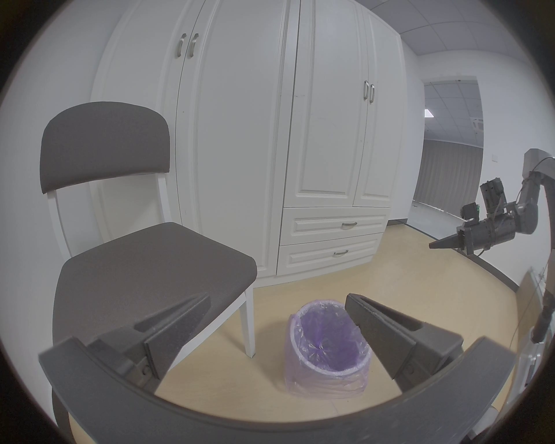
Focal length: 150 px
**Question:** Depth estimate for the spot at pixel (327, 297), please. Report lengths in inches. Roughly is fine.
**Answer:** about 29 in

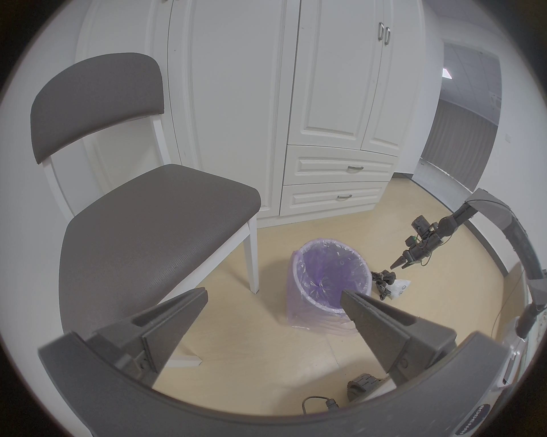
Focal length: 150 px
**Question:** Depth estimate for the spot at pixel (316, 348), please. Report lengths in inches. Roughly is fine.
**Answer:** about 15 in

